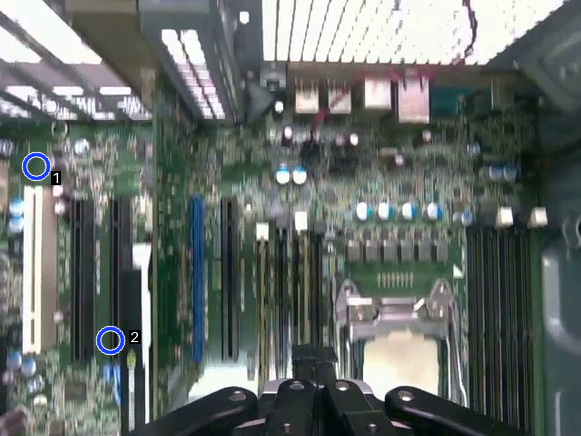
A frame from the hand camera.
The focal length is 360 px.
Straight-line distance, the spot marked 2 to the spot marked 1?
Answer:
106 millimetres
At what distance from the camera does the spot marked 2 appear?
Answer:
197 millimetres
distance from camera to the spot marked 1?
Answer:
201 millimetres
